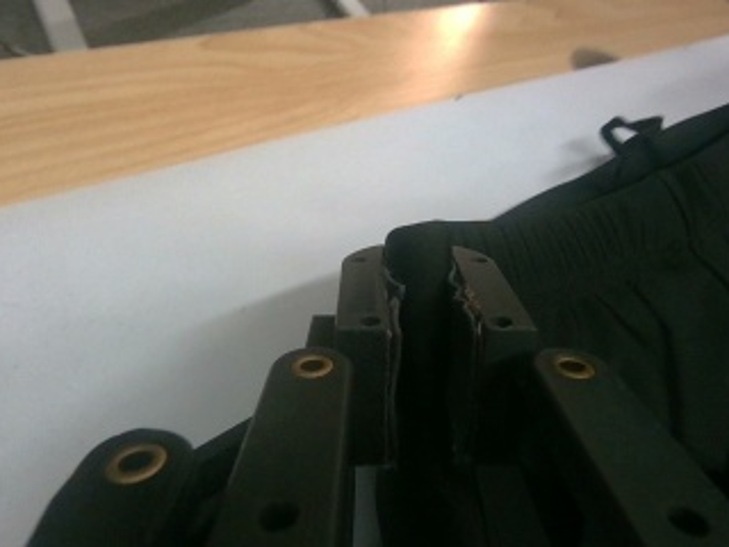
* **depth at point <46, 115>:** 19 cm
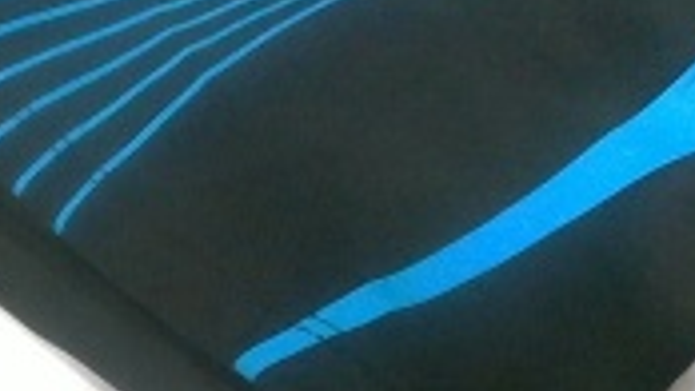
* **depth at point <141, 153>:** 15 cm
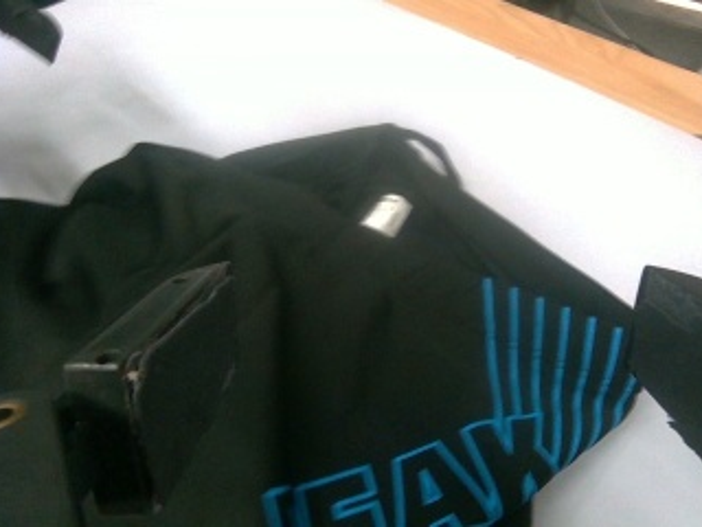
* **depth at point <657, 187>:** 27 cm
